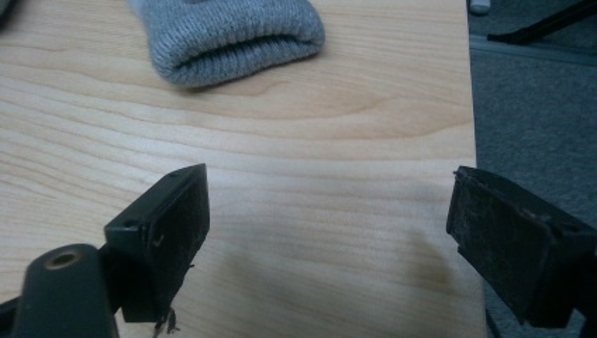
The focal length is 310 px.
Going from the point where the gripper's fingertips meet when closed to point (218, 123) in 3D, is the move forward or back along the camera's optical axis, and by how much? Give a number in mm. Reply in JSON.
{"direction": "forward", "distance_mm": 32}

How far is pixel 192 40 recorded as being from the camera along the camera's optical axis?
0.432ft

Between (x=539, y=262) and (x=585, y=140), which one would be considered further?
(x=585, y=140)

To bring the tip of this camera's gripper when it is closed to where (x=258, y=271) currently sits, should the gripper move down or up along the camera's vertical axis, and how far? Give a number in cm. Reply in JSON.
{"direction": "down", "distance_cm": 2.9}

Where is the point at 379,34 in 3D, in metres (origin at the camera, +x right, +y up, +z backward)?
(0.047, 0.077, -0.176)

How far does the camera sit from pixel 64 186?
129 mm

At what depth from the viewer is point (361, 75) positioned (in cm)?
15.8

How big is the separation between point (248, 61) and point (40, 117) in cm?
10.8

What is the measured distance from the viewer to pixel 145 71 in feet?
0.550

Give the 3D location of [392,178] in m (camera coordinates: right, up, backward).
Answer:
(0.038, -0.004, -0.124)

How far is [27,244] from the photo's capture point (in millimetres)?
115

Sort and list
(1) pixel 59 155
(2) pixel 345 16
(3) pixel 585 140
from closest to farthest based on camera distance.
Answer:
1. (1) pixel 59 155
2. (2) pixel 345 16
3. (3) pixel 585 140

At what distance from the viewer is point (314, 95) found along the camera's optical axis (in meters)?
0.152

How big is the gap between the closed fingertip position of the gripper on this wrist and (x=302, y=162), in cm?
2.1

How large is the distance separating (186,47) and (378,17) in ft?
0.385

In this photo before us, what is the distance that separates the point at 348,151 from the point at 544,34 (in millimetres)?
1297

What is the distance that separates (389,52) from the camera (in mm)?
167

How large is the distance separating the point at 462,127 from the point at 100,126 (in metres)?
0.170

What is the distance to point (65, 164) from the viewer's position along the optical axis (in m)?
0.136

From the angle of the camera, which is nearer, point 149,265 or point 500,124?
point 149,265

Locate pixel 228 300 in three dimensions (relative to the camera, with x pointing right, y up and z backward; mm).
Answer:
(-23, -44, -101)

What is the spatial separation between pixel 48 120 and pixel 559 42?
146.1 cm

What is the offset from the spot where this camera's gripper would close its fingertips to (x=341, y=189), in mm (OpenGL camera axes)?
(8, -2, -10)

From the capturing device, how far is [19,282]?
0.098 metres

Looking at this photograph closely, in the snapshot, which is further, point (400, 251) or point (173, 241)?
point (400, 251)

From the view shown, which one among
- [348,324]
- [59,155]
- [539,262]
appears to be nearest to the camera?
[539,262]

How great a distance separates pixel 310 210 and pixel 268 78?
0.258 ft
